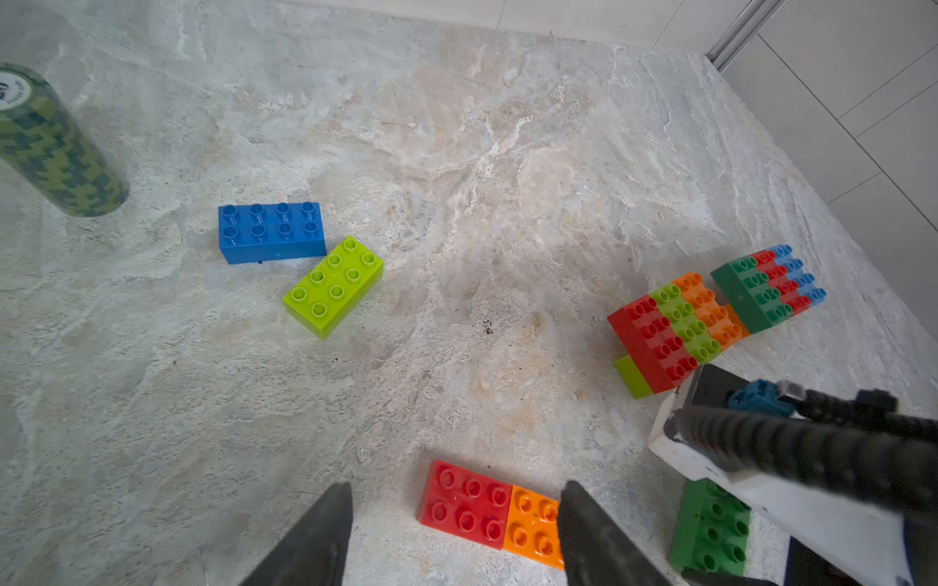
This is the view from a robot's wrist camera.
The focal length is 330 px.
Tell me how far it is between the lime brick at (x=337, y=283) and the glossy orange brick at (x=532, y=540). It's about 7.3in.
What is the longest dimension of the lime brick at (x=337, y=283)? Best guess, 2.5in.
